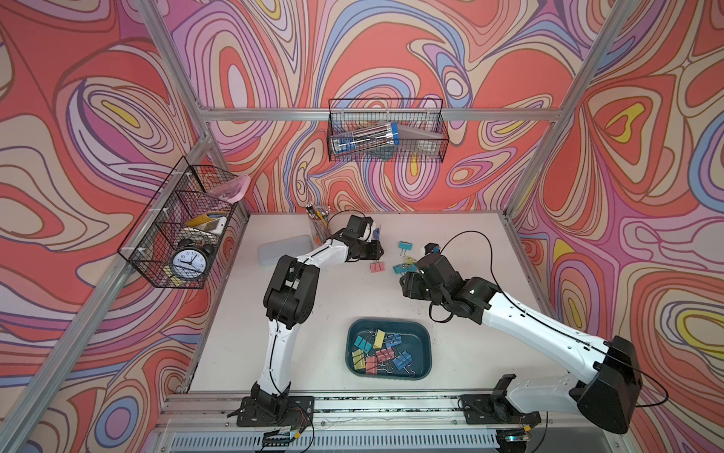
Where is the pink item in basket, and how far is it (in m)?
(231, 191), 0.784 m
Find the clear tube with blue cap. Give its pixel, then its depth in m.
(385, 134), 0.797 m
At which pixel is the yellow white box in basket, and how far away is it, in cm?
(214, 221), 75.9 cm
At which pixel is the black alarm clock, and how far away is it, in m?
(190, 262), 0.689 m
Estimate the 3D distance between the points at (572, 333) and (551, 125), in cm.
78.1
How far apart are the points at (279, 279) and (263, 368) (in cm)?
21.9
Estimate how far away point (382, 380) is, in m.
0.794
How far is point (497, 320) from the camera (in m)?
0.508
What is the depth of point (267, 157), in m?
1.055
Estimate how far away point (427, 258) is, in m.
0.621
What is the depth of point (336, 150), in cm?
83.0
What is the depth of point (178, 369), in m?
0.819
